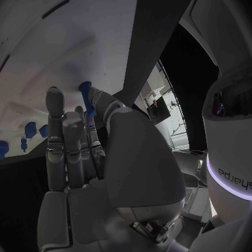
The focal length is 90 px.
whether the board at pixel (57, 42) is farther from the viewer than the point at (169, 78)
no
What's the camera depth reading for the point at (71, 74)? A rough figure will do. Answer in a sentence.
Along the camera's viewing axis, the point at (71, 74) is 9 cm out.
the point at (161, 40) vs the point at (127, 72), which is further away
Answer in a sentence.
Of the point at (161, 40) and the point at (127, 72), the one with the larger depth is the point at (127, 72).
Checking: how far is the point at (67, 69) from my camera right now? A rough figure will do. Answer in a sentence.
Measured from the camera, the point at (67, 69) is 8 cm away.
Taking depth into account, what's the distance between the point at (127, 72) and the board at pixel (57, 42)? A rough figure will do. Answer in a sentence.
In the real scene, the point at (127, 72) and the board at pixel (57, 42) are separated by 15 cm, point to point.
